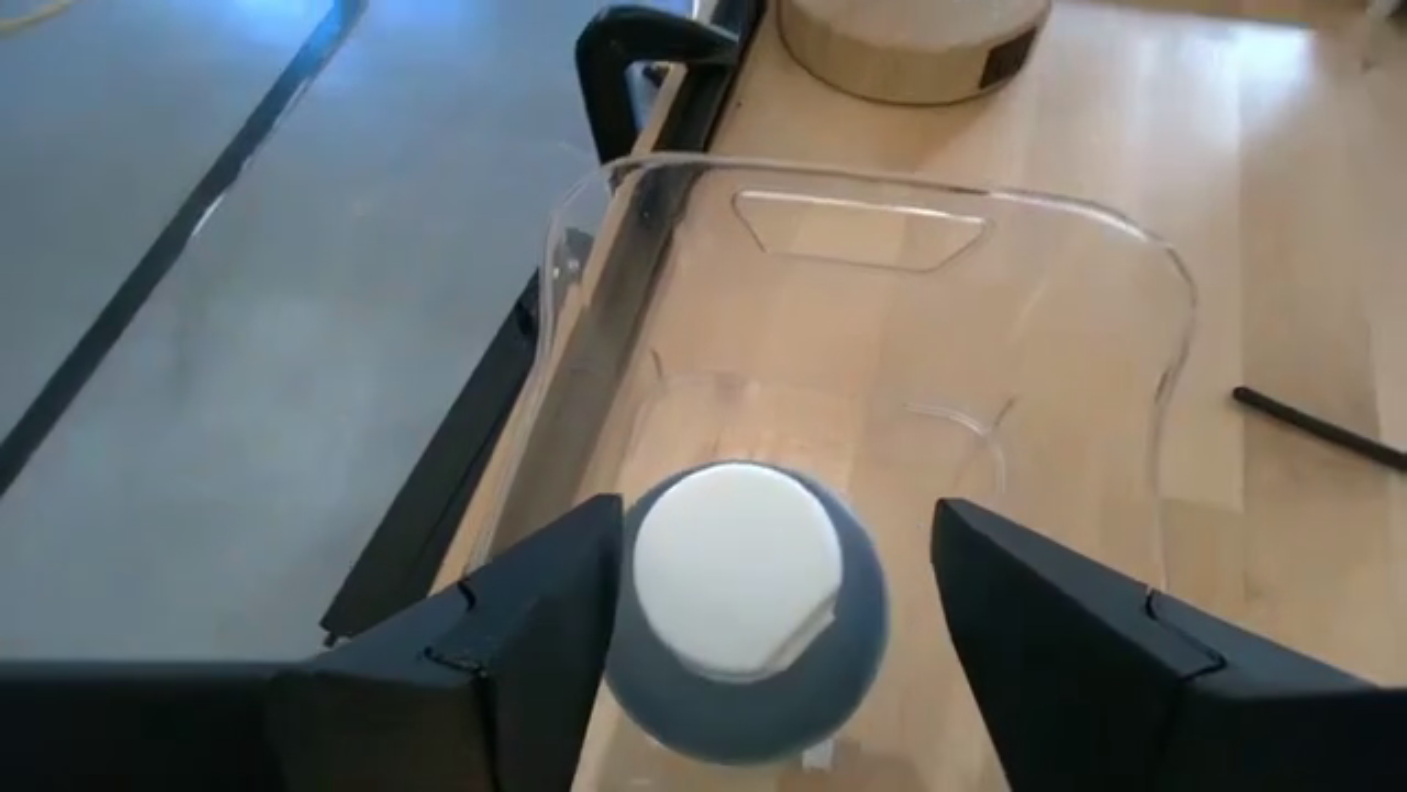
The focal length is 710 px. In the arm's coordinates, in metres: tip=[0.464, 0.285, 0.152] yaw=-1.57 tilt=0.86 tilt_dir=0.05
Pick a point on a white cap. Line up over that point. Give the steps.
White cap: pixel (748, 584)
Where the gripper would land: (775, 527)
Gap right in the image ≈ -0.004 m
Gap up in the image ≈ -0.013 m
Image right, in the arm's axes = (cos(yaw), sin(yaw)) = (cos(-1.57), sin(-1.57)) = (0.001, -1.000)
Image up, in the arm's axes = (-sin(yaw), cos(yaw)) = (1.000, 0.001)
Move = gap right × image right + gap up × image up = -0.004 × (0.001, -1.000) + (-0.013) × (1.000, 0.001) = (-0.013, 0.004) m
New position = tip + move = (0.464, 0.285) + (-0.013, 0.004) = (0.451, 0.289) m
Length of the move = √((-0.013)² + 0.004²) = 0.014 m
Lined up already (within 0.02 m)? 0.014 < 0.02, so yes
